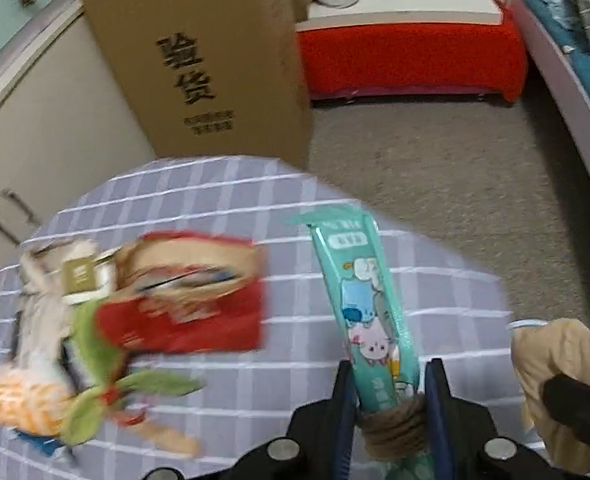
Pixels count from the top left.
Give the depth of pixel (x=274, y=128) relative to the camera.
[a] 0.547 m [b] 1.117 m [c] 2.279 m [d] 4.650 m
[b] 1.117 m

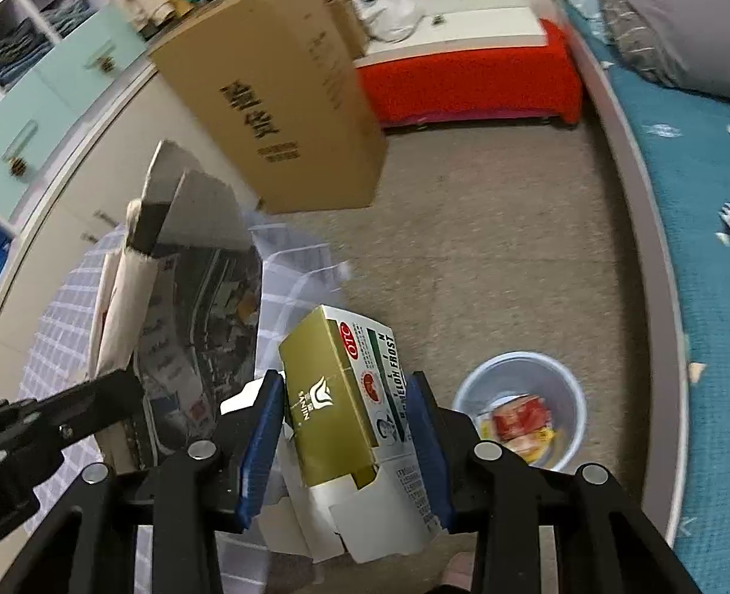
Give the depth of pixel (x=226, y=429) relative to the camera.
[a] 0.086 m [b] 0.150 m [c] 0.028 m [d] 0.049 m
[a] 0.086 m

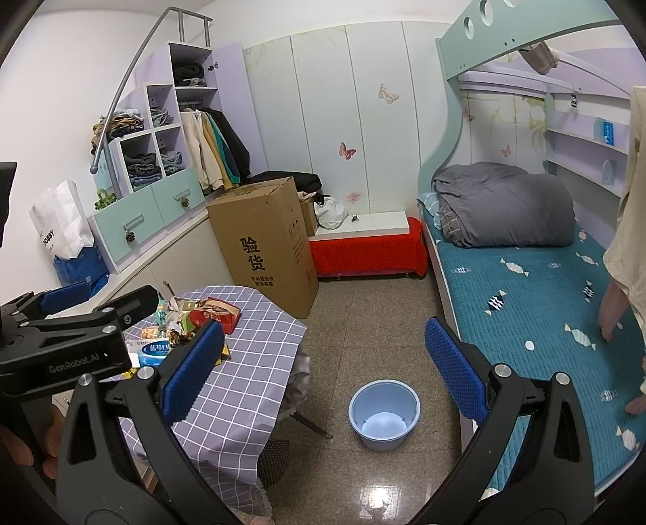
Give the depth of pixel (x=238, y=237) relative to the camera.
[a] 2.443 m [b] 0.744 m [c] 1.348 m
[c] 1.348 m

